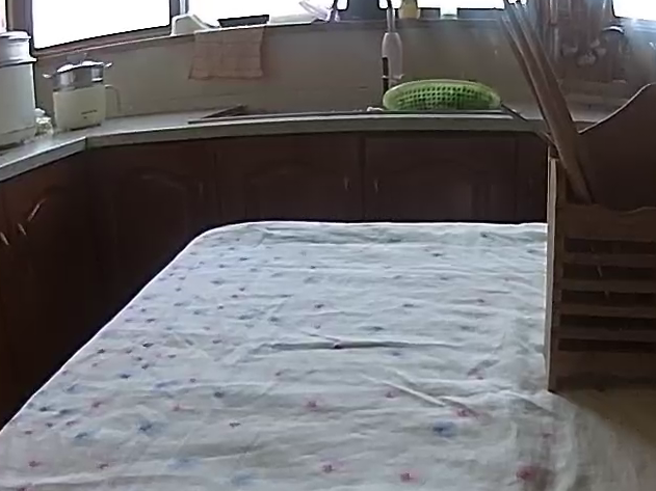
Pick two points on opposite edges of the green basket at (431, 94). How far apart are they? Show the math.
Actual size ≈ 28.0 cm
Edge pixels: (384, 96), (498, 96)
Size in pixels = 498 − 384 = 114 px
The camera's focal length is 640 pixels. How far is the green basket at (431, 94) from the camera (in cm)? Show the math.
Distance = focal length × actual size ÷ size in pixels = 640 × 28.0 ÷ 114 = 157.2 cm
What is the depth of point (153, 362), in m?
0.41
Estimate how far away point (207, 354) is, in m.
0.42
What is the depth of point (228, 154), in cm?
141.6
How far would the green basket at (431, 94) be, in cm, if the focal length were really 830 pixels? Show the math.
Distance = focal length × actual size ÷ size in pixels = 830 × 28.0 ÷ 114 = 203.9 cm
